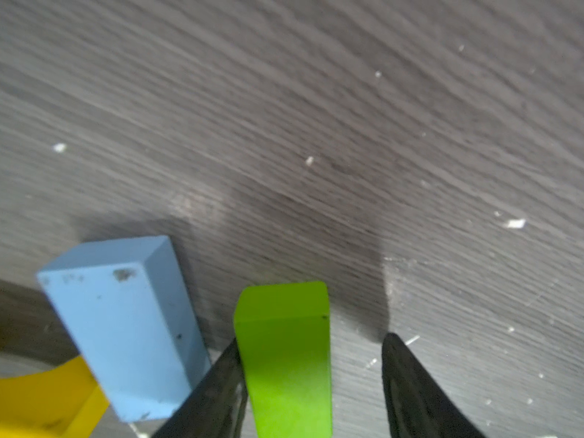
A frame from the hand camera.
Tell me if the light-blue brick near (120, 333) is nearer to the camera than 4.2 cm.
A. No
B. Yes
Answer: A
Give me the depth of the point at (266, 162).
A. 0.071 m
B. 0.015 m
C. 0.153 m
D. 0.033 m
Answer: A
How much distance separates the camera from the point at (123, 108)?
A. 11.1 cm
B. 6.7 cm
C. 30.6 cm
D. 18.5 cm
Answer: B
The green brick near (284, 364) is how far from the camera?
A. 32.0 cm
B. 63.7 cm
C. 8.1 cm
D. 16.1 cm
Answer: C
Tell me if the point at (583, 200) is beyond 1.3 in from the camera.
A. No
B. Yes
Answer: B
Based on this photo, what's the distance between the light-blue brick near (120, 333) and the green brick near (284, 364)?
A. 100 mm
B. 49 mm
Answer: B
